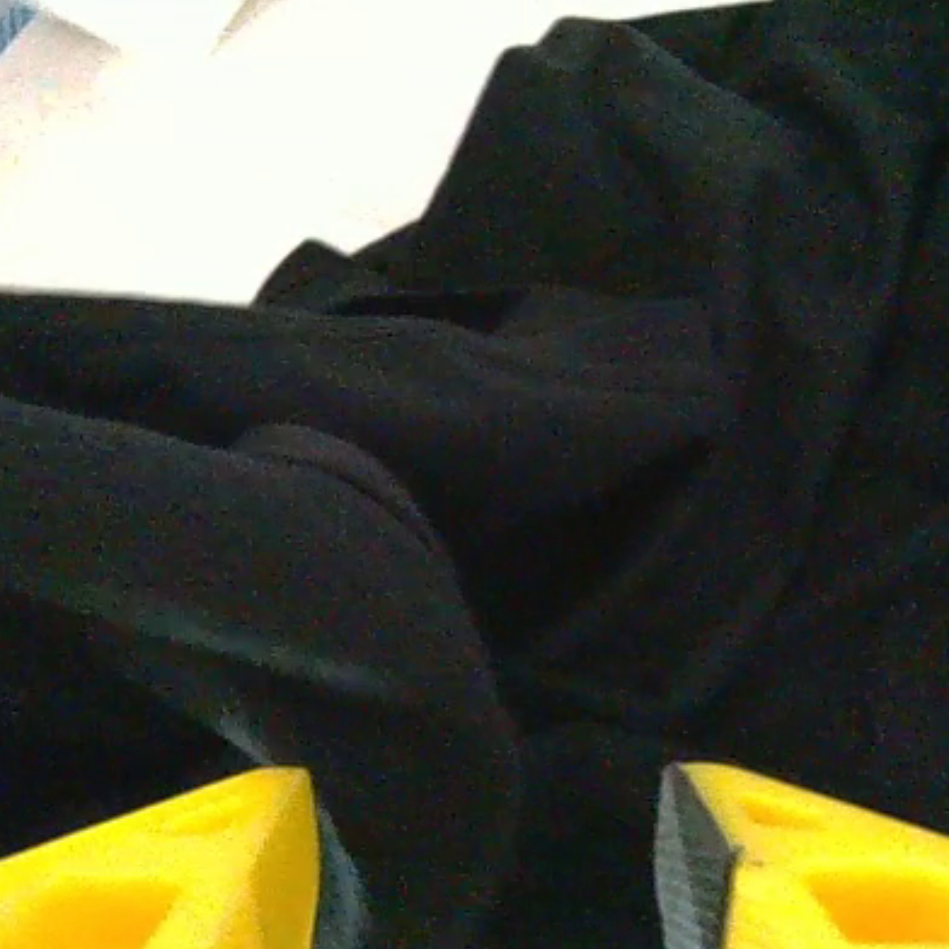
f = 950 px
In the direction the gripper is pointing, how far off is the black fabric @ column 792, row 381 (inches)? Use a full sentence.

The black fabric @ column 792, row 381 lies ahead of the gripper tips, along the gripper axis, by 7.4 inches.

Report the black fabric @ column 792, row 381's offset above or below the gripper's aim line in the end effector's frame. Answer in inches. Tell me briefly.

The gripper should go 1.1 inches down.

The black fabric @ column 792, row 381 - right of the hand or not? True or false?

true

